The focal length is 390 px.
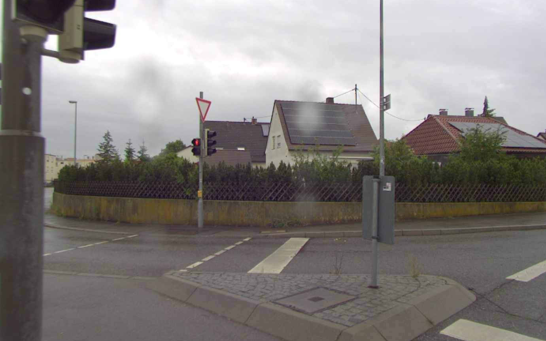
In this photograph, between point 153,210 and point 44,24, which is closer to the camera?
point 44,24

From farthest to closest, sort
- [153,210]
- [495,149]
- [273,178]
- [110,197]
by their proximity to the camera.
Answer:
[495,149] → [110,197] → [153,210] → [273,178]

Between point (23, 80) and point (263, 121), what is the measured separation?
5784 cm

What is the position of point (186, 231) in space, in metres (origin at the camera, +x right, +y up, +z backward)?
(-2.92, -1.98, -13.10)

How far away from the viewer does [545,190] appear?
14987 mm

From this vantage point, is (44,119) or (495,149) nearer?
(44,119)

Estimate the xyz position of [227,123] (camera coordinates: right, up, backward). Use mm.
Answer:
(-6814, 6652, -57763)

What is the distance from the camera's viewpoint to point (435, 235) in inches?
395

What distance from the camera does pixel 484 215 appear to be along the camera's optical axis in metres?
13.1

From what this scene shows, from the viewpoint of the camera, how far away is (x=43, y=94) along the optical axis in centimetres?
233

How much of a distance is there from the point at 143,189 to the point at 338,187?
6.83 metres

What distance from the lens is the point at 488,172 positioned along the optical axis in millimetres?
13623

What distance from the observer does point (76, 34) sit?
2.44 meters

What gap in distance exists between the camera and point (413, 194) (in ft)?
41.7

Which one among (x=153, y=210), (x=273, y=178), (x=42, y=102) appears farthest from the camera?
(x=153, y=210)

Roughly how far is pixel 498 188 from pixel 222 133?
45.4 m

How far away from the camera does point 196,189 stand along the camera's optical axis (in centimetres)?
1324

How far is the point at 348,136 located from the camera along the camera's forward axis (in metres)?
37.3

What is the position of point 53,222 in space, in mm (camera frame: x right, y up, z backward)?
(-8324, -1911, -14290)

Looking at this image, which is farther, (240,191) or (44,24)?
(240,191)

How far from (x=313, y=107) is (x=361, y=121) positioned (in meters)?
4.82

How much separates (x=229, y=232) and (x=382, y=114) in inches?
224

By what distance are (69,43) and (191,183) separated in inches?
432
